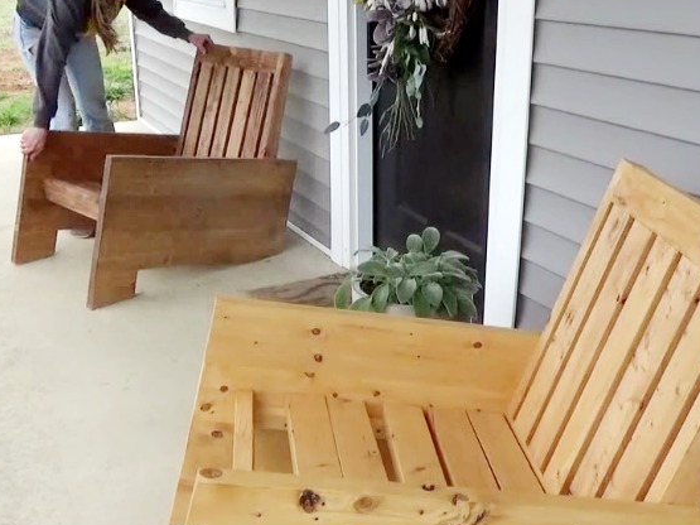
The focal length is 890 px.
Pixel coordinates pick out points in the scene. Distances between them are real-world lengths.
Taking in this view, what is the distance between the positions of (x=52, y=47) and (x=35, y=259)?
2.86 feet

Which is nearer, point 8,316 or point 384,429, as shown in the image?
point 384,429

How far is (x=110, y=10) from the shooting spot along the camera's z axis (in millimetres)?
3516

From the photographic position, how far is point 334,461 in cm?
160

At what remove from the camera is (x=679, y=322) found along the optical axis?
1395 millimetres

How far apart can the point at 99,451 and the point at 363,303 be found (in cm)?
77

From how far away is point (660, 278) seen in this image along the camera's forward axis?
1.49 metres

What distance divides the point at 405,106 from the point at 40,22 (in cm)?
176

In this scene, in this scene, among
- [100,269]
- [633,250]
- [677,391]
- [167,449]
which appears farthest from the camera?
[100,269]

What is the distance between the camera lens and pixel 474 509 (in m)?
1.20

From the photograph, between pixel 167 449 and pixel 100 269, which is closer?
pixel 167 449

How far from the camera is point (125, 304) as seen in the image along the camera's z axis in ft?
10.7

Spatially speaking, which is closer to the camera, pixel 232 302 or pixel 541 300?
pixel 232 302

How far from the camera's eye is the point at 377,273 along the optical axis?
7.57 feet

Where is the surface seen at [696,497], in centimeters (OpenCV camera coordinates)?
(50, 34, 125)

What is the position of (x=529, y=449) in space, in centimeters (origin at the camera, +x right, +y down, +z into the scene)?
(35, 36, 169)

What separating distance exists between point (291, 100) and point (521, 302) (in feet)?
5.67

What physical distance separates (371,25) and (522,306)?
128cm

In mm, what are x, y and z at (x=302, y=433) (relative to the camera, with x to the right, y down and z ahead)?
(-91, 325, 1689)

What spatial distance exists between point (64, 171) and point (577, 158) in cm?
223

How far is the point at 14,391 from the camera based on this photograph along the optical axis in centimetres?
262

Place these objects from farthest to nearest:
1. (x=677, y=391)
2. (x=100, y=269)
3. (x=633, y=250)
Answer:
1. (x=100, y=269)
2. (x=633, y=250)
3. (x=677, y=391)

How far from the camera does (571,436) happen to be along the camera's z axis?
5.13ft
